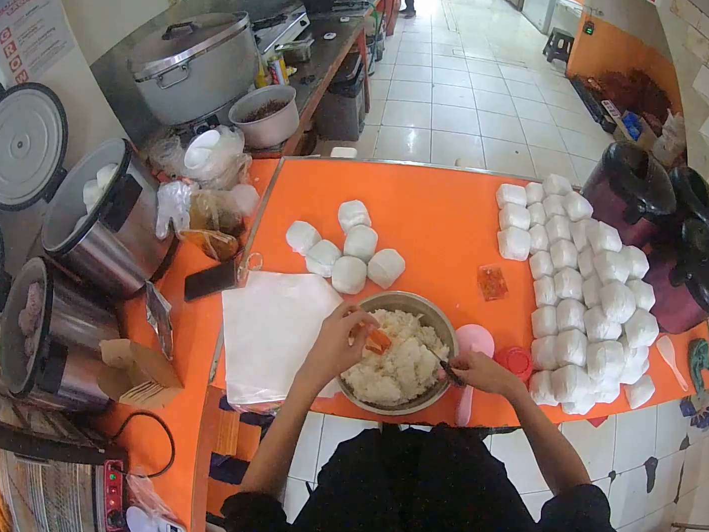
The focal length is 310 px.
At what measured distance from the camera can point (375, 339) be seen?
48.8cm

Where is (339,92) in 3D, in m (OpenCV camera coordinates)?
(-0.108, -1.071, 1.691)

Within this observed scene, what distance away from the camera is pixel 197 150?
0.706 meters

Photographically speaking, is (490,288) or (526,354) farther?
(490,288)

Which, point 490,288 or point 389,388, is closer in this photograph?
point 389,388

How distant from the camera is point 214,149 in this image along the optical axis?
68.2cm

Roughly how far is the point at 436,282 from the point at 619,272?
0.425 metres

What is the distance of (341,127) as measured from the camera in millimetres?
1932

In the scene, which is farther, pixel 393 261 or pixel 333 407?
pixel 393 261

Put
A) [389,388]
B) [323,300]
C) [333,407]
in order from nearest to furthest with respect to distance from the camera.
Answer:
1. [389,388]
2. [333,407]
3. [323,300]

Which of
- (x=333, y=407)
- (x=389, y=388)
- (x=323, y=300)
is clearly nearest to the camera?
(x=389, y=388)

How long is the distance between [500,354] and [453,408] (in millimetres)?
150

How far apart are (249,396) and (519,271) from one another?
669 mm

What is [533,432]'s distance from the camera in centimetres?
34.7

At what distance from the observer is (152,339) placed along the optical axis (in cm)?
65.5

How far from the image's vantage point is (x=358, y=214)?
71.9 centimetres

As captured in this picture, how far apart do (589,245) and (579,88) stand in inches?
127.00

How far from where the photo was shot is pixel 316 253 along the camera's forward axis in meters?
0.688

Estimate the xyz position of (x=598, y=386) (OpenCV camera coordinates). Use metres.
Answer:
(0.488, 0.253, 0.442)

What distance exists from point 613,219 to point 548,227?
0.594 feet

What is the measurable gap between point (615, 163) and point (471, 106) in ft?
6.613

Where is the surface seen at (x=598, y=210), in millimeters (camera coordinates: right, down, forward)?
(605, -136, 580)

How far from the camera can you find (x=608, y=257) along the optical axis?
474 mm
